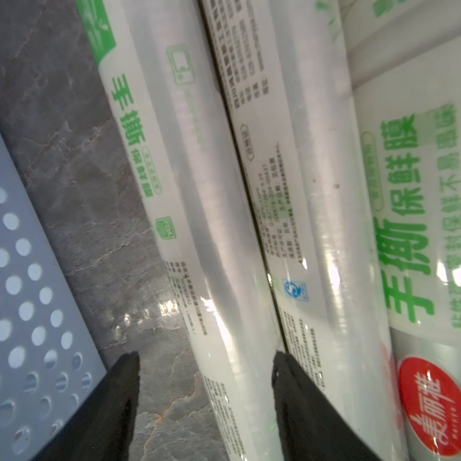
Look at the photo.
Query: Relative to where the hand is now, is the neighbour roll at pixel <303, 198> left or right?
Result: Right
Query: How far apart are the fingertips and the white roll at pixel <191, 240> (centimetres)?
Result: Approximately 5 cm
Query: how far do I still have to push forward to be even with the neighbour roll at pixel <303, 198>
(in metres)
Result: Approximately 0.03 m
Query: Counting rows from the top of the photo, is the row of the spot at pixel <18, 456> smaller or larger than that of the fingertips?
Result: Larger
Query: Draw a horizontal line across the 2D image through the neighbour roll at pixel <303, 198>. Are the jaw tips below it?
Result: Yes
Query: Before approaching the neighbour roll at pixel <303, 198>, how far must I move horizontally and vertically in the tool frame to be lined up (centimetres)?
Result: Right: 4 cm / up: 5 cm
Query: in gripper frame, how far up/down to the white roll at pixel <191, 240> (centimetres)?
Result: Up: 4 cm
